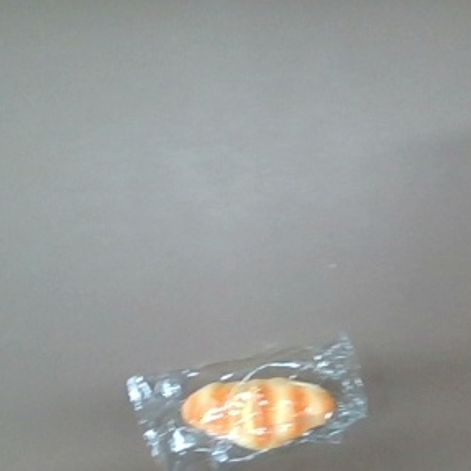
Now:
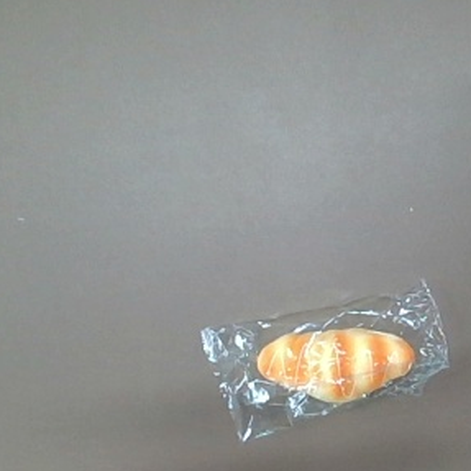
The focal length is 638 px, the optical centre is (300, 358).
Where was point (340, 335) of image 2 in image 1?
[263, 386]
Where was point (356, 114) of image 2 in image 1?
[281, 174]
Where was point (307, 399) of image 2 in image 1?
[231, 446]
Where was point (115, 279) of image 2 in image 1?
[44, 328]
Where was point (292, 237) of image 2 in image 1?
[218, 290]
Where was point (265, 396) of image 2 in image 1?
[190, 442]
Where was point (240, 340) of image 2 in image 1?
[166, 388]
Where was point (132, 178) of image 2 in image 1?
[61, 230]
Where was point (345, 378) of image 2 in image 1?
[266, 427]
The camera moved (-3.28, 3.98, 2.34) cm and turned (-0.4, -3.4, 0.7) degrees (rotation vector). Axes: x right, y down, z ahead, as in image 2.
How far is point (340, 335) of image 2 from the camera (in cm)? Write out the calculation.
Same point in image 1: (263, 386)
Lens distortion: small
With the camera's turn undone = (263, 386) rotated by (0.4, 3.4, -0.7) degrees = (301, 382)
Parallax in y = 382 − 335 = 47 px
Pixels from centre = 382 − 358 = 24 px
Depth = (focal length × move down − pixels from centre × move ahead) / parallax = (638 × 3.98 − 24 × 2.34) / 47 = (2539.24 − 56.16) / 47 = 2483.08 / 47 = 52.8 cm
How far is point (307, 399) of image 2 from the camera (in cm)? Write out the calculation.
Same point in image 1: (231, 446)
Lens distortion: small
With the camera's turn undone = (231, 446) rotated by (0.4, 3.4, -0.7) degrees = (270, 442)
Parallax in y = 442 − 399 = 43 px
Pixels from centre = 442 − 358 = 84 px
Depth = (focal length × move down − pixels from centre × move ahead) / parallax = (638 × 3.98 − 84 × 2.34) / 43 = (2539.24 − 196.56) / 43 = 2342.68 / 43 = 54.5 cm
